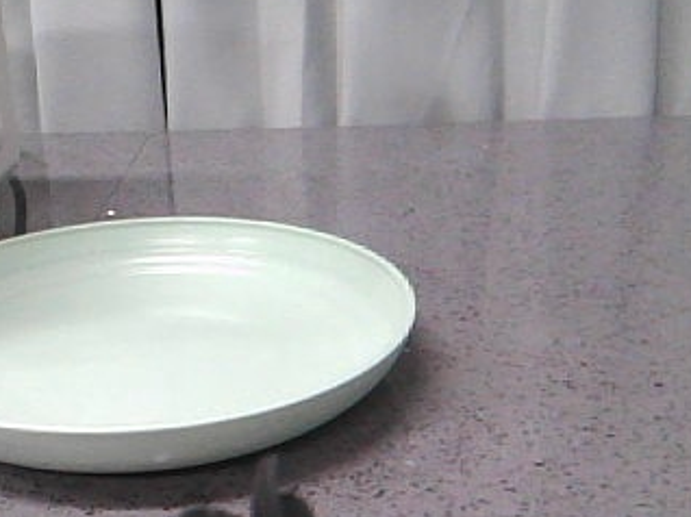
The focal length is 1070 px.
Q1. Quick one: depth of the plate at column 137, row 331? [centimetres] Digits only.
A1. 41.2

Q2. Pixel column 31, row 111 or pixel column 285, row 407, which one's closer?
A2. pixel column 285, row 407

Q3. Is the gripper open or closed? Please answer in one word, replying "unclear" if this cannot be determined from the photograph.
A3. Unclear

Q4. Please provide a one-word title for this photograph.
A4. Dish

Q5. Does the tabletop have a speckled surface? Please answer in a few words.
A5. Yes, it is speckled.

